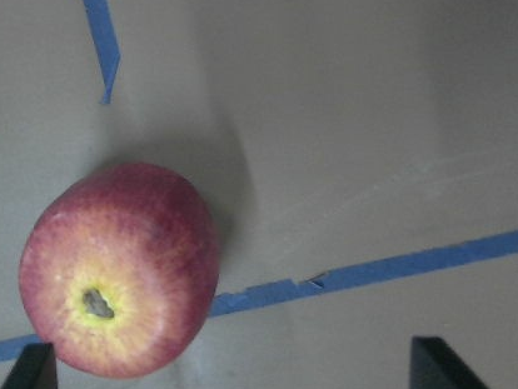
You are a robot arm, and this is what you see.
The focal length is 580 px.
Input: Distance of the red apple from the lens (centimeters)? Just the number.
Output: 19
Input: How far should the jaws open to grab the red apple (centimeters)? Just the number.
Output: 7
